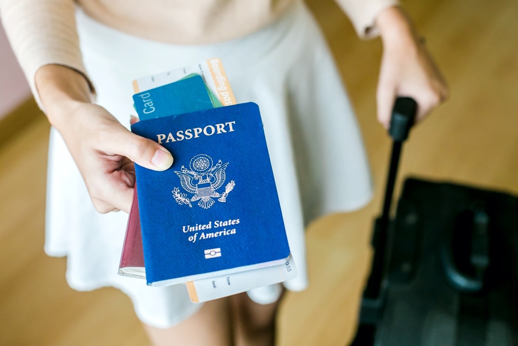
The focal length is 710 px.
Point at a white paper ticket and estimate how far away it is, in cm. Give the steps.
Position in the image: (240, 281)
Edges: (189, 293), (296, 268)
Apparent span = sqrt((296 - 189)^2 + (293 - 268)^2) = 110 px
Real span ≈ 7.7 cm
Depth = focal length * real span / apparent span = 710 * 7.7 / 110 = 49.7 cm
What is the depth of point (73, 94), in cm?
60.4
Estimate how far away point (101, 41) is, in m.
0.673
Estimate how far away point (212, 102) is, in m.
0.525
